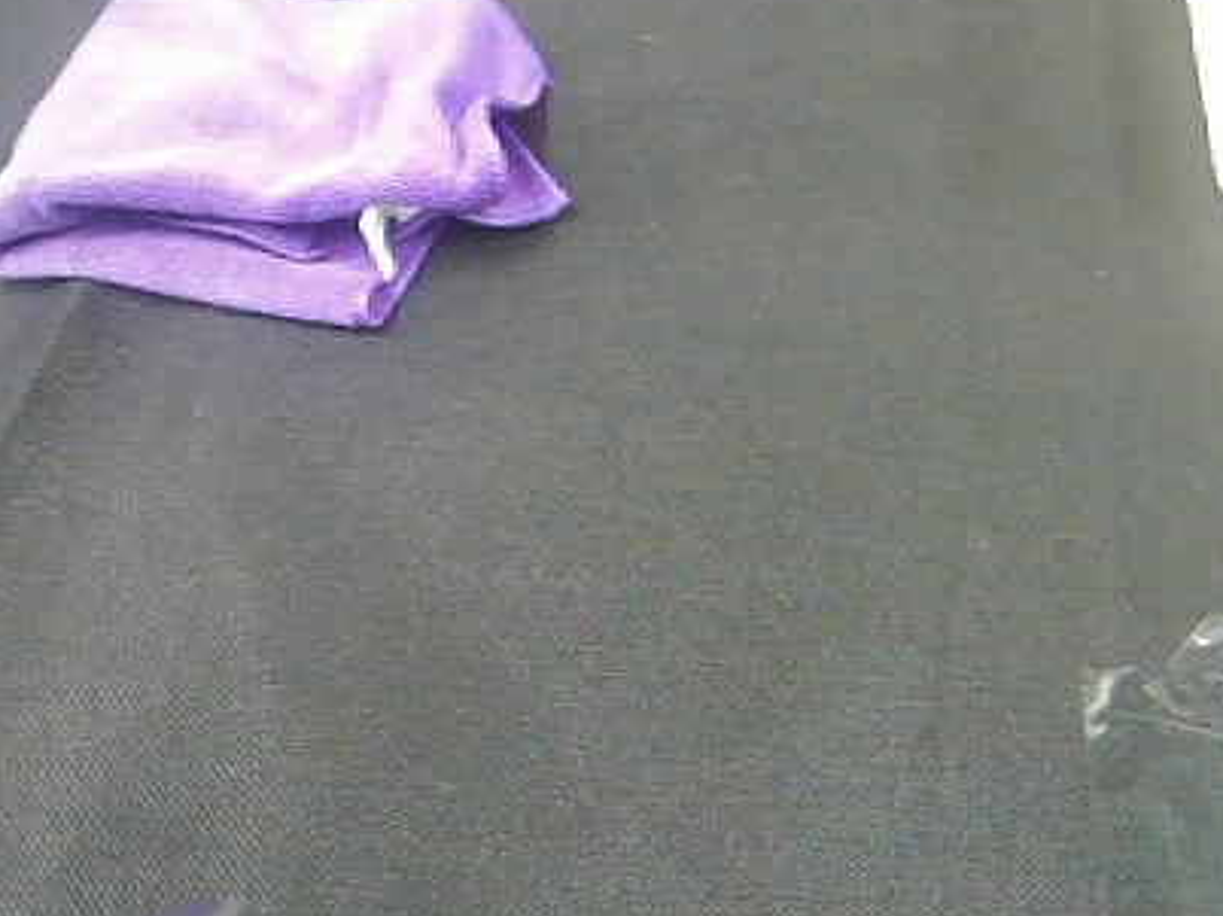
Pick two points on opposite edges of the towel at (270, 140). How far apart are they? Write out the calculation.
Physical span: about 15.3 cm
Edges: (27, 122), (537, 160)
Apparent span = sqrt((537 - 27)^2 + (160 - 122)^2) = 511 px
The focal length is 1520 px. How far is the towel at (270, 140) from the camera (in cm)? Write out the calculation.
Distance = focal length * physical span / apparent span = 1520 * 15.3 / 511 = 45.5 cm
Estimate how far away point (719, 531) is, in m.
0.399
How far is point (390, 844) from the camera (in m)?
0.355
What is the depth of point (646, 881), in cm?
34.5
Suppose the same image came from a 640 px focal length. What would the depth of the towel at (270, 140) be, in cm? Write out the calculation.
Distance = focal length * physical span / apparent span = 640 * 15.3 / 511 = 19.2 cm
